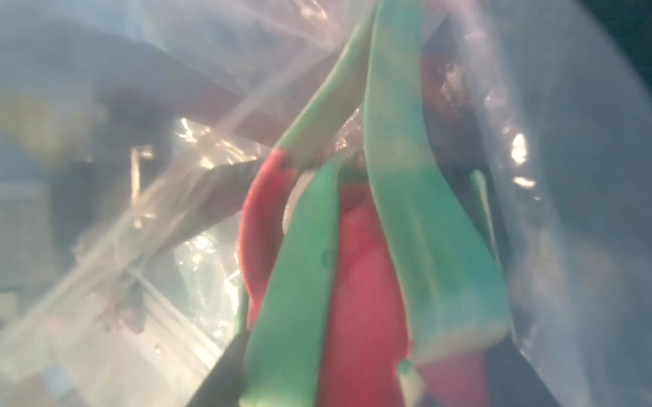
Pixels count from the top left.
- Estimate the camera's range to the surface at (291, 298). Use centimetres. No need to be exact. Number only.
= 7
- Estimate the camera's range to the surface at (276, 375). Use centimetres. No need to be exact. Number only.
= 7
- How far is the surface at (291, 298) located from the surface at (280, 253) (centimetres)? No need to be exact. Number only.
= 1
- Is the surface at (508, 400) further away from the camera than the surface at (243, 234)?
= no
